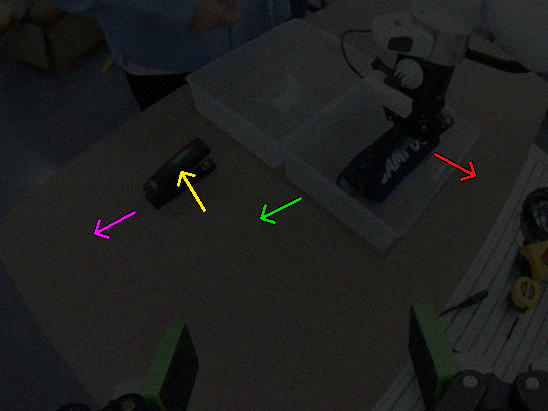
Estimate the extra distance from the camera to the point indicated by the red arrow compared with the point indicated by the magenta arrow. 11.0 cm.
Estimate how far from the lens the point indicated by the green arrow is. 58.3 cm.
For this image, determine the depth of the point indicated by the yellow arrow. 56.3 cm.
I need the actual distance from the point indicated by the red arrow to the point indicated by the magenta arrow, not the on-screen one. 65.2 cm.
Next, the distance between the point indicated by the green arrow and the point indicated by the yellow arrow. 13.6 cm.
